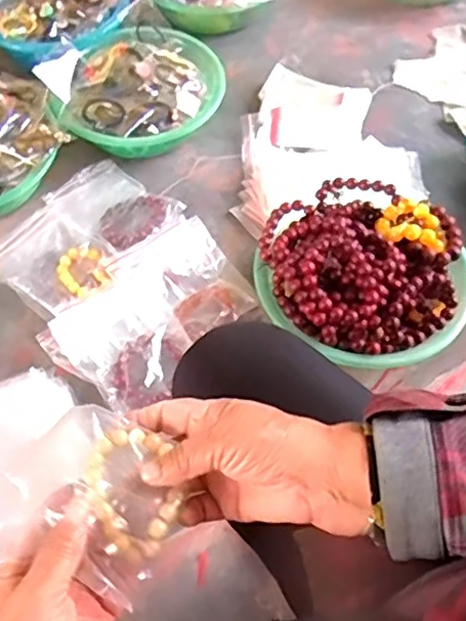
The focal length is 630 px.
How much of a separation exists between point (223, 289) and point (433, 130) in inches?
16.66

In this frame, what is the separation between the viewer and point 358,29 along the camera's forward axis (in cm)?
109.5

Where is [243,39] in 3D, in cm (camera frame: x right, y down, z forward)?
(1.4, -44.0, 107.3)

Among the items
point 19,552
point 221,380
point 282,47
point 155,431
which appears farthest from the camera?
point 282,47

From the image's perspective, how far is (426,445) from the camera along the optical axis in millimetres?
340

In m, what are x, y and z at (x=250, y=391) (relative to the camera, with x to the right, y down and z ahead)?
(0.013, 0.064, 0.491)

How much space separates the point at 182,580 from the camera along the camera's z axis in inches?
30.34

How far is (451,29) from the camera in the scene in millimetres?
1098

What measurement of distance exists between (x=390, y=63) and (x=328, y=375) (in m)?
0.710

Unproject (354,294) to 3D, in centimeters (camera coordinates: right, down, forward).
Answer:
(12.6, -1.5, 68.1)

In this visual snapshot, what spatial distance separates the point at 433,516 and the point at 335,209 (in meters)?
0.483

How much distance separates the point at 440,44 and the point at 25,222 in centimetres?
72.0

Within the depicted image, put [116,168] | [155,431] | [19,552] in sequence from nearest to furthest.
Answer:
[19,552]
[155,431]
[116,168]

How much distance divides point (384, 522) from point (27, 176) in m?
0.676

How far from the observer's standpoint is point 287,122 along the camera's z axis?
0.932m

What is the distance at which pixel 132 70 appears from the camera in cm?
91.0

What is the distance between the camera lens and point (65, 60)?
905 millimetres

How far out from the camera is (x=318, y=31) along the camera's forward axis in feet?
3.562

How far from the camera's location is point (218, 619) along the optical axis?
2.461 feet

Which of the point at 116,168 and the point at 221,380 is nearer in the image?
the point at 221,380

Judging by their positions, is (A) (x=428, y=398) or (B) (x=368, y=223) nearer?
(A) (x=428, y=398)

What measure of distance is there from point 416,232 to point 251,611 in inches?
19.28

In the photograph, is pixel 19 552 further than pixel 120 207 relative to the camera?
No
